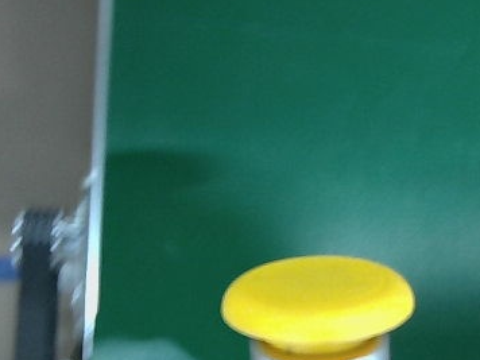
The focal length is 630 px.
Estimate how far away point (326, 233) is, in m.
0.199
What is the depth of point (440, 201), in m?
0.204
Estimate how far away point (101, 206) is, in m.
0.184
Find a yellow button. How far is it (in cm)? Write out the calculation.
Pixel: (314, 304)
Opposite edges: (223, 305), (414, 305)
Size in pixels = 414 - 223 = 191 px
True size ≈ 4.1 cm
Distance = focal length * true size / size in pixels = 630 * 4.1 / 191 = 13.5 cm
